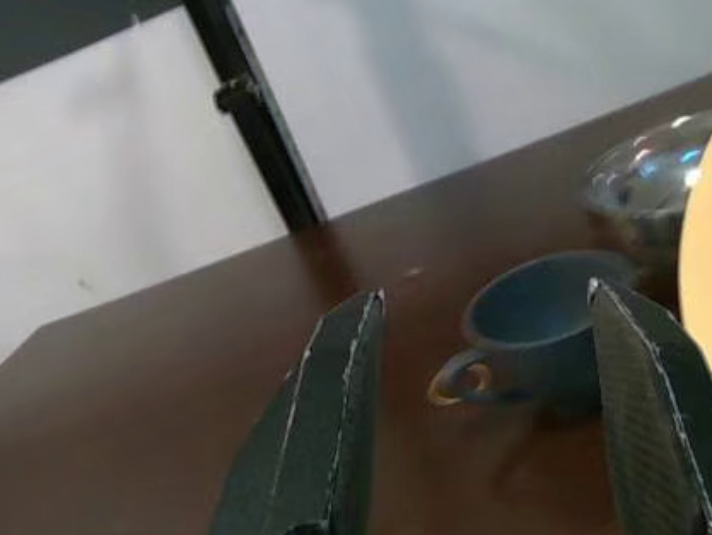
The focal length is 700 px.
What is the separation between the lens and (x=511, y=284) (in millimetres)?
396

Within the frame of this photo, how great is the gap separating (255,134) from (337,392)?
2.651 feet

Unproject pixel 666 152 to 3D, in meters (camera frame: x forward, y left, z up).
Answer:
(0.471, -0.221, 0.081)

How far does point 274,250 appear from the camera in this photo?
0.877 meters

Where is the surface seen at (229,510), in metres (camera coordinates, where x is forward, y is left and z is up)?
(0.073, 0.012, -0.024)

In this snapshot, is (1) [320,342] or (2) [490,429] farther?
(2) [490,429]

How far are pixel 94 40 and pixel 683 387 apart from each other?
90.4cm

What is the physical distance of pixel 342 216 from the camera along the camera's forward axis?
2.912 feet

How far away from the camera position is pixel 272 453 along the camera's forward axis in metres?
0.076

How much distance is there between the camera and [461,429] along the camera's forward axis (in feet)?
1.359

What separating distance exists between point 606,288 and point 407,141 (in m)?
0.801

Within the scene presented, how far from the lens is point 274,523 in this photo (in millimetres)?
69

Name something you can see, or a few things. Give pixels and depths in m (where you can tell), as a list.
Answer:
- cup [548,330]
- black post [219,31]: 0.821 m

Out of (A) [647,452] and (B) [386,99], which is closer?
(A) [647,452]

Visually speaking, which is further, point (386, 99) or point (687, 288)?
point (386, 99)

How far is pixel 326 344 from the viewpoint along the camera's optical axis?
3.59 inches

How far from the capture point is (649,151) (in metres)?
0.481

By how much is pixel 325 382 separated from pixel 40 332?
3.290 ft
